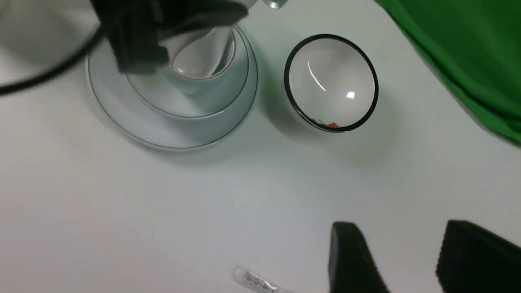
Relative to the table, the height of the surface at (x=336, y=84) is 2.7 cm.
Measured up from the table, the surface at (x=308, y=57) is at 3.9 cm.
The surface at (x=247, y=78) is 2.1 cm above the table.
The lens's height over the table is 40.4 cm.
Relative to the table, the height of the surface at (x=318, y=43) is 5.0 cm.
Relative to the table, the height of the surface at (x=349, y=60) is 4.6 cm.
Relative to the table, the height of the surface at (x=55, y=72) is 0.0 cm.
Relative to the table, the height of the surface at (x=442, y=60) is 1.6 cm.
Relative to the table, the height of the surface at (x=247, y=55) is 2.4 cm.
